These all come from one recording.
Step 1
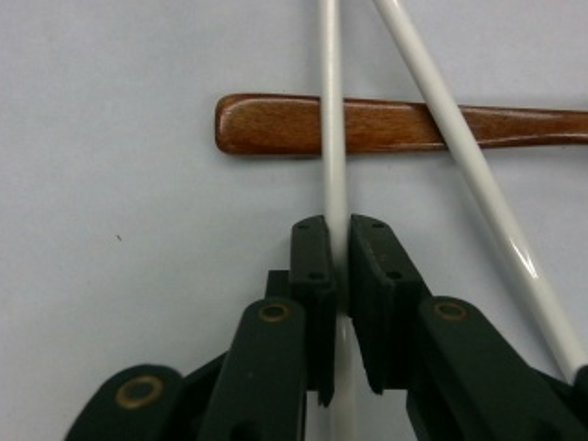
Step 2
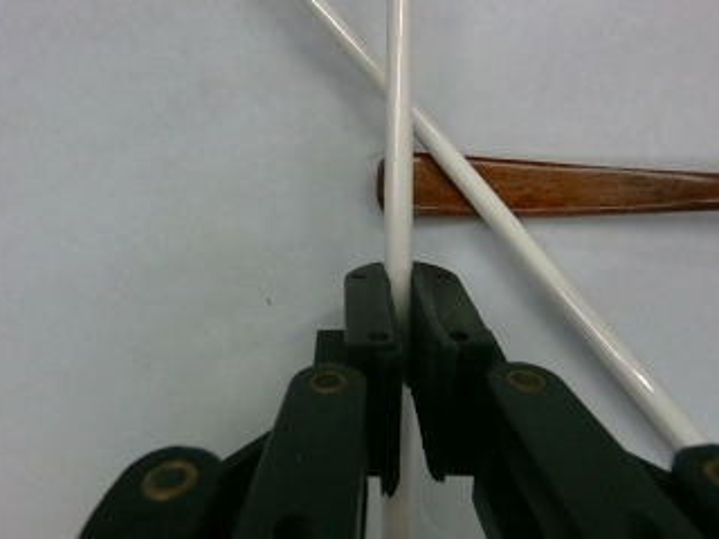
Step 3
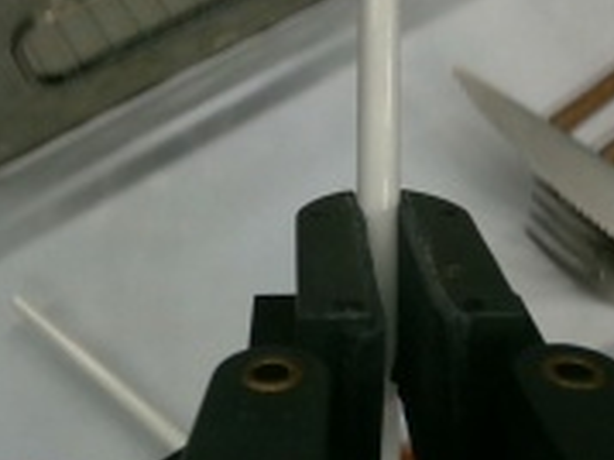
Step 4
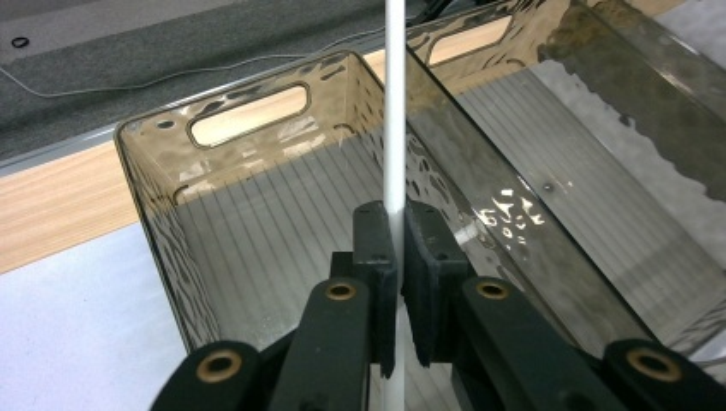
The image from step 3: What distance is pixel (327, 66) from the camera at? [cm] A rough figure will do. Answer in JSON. {"value_cm": 23}
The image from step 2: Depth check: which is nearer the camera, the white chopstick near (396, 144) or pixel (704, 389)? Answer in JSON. {"value": "white chopstick near (396, 144)"}
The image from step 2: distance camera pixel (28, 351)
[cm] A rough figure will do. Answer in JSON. {"value_cm": 12}
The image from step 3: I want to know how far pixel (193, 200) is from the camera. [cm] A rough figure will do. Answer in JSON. {"value_cm": 22}
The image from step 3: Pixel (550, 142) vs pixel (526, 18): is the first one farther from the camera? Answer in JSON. {"value": false}
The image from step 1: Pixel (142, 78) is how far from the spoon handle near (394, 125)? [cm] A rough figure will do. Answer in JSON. {"value_cm": 7}
